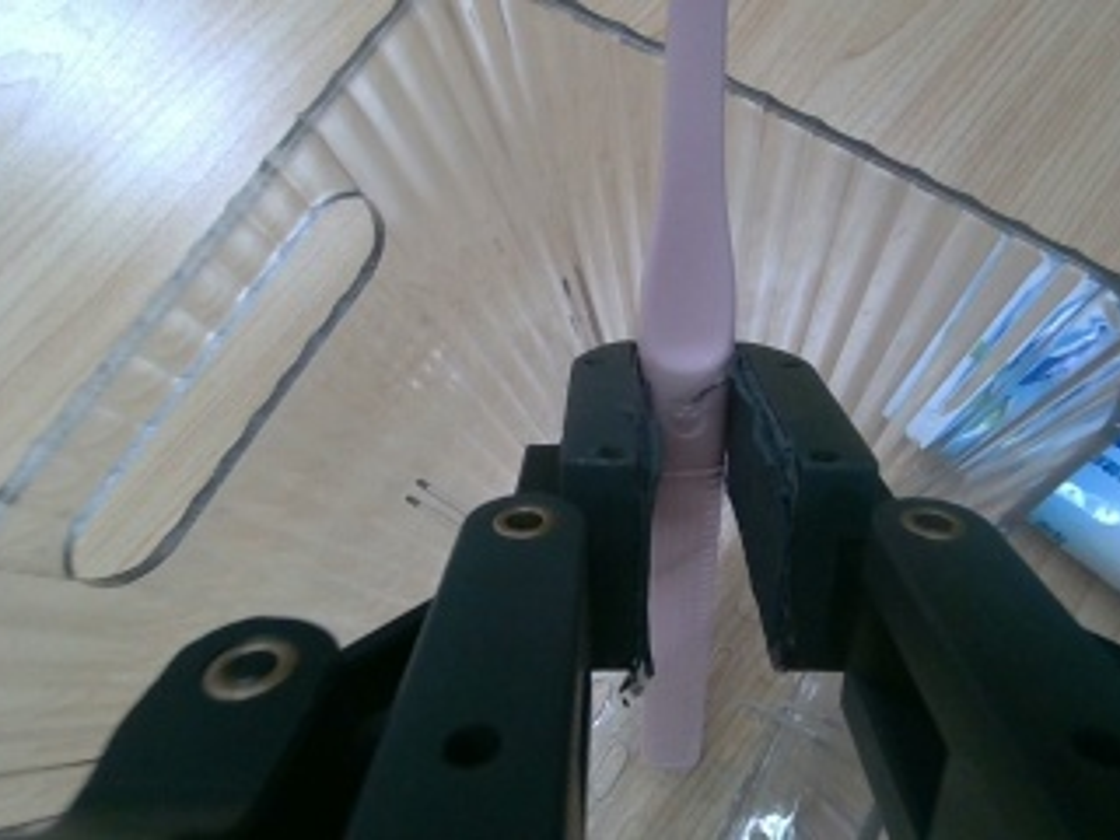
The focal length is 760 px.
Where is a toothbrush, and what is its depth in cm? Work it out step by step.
Pixel: (684, 337)
Endpoints: (649, 385), (726, 385)
Size in the image = 726 - 649 = 77 px
Physical size ≈ 1.0 cm
Distance from the camera = focal length · physical size / size in the image = 760 · 1.0 / 77 = 9.9 cm
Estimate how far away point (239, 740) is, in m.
0.05
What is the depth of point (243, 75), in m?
0.24
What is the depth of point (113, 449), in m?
0.20
